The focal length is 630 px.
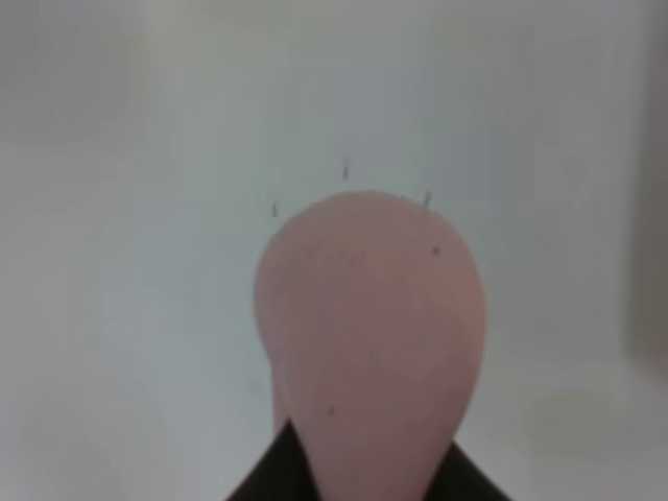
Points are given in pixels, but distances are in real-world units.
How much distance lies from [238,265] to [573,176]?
0.133 m

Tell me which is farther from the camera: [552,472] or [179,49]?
[552,472]

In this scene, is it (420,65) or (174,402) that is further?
(174,402)

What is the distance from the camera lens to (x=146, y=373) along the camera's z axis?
0.261m

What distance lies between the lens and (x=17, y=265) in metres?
0.240

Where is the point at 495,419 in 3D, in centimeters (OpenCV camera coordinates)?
(6.9, 7.3, 28.4)

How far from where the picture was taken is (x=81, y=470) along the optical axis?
101 millimetres

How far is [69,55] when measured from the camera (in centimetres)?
21.4

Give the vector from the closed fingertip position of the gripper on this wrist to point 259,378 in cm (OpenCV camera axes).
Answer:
(-3.7, 2.2, 14.3)

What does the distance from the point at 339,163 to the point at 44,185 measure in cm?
10.6

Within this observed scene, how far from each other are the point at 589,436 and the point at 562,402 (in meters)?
0.175

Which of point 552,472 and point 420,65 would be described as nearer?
point 420,65

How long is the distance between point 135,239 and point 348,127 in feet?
0.296

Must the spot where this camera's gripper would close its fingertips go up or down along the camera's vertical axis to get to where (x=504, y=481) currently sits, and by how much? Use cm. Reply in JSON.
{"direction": "down", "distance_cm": 7.5}

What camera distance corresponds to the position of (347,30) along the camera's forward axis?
0.217 m

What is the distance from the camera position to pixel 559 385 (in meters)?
0.280

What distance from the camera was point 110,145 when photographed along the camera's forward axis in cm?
22.5

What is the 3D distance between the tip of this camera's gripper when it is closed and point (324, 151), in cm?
12.9

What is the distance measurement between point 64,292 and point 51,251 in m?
0.017

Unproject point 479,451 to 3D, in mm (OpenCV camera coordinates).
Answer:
(63, 89, 289)

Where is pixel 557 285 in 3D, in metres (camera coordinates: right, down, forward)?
(0.090, 0.013, 0.261)

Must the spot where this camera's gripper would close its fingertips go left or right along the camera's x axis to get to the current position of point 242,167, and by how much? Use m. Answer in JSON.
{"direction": "left", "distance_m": 0.039}

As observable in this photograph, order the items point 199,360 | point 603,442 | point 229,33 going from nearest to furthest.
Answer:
point 603,442, point 229,33, point 199,360

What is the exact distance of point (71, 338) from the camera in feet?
0.830

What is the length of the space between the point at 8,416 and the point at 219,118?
0.504 feet

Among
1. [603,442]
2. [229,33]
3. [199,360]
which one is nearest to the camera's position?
[603,442]

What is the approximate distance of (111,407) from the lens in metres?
0.112
